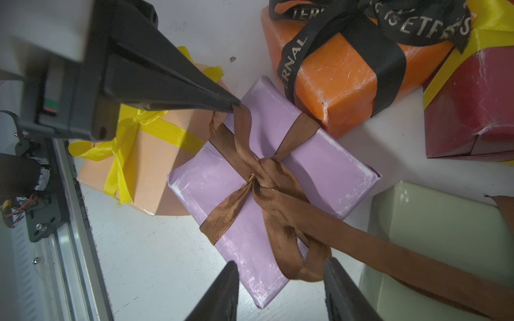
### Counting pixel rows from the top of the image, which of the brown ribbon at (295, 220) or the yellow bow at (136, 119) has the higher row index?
the brown ribbon

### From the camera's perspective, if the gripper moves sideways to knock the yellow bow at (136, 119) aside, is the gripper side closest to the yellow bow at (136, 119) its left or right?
left

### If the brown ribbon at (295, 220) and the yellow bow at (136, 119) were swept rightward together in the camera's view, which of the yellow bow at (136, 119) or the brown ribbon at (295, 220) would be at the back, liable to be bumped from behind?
the yellow bow

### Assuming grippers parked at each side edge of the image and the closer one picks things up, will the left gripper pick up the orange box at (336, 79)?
no

